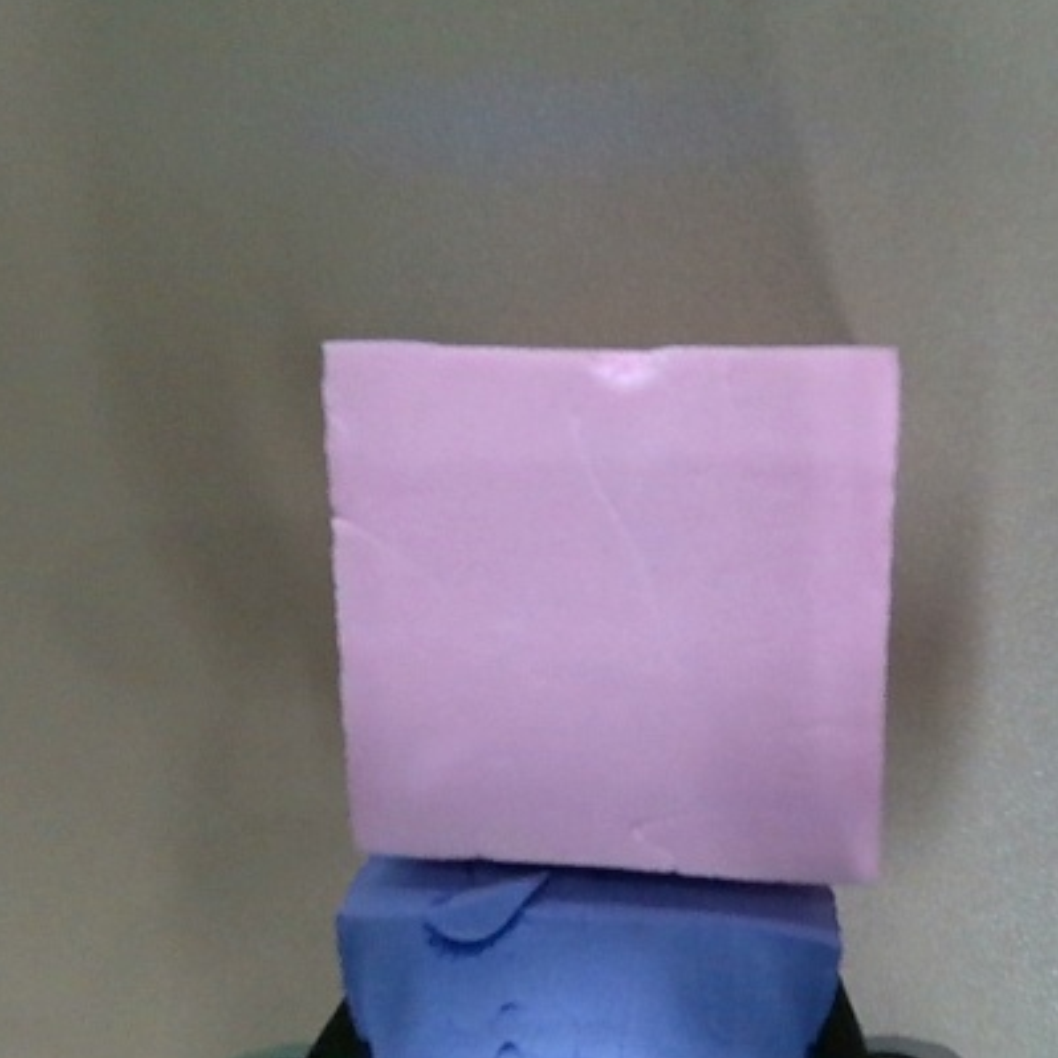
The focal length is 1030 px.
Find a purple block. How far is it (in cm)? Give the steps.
Location: (600, 1048)
Edge pixels: (369, 1047), (812, 1047)
Size in the image = 812 - 369 = 443 px
Physical size ≈ 5.4 cm
Depth = focal length * physical size / size in the image = 1030 * 5.4 / 443 = 12.6 cm
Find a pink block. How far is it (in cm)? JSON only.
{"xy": [613, 613], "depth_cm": 11.4}
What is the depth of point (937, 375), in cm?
16.1
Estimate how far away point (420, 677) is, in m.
0.117
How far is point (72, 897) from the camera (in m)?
0.214
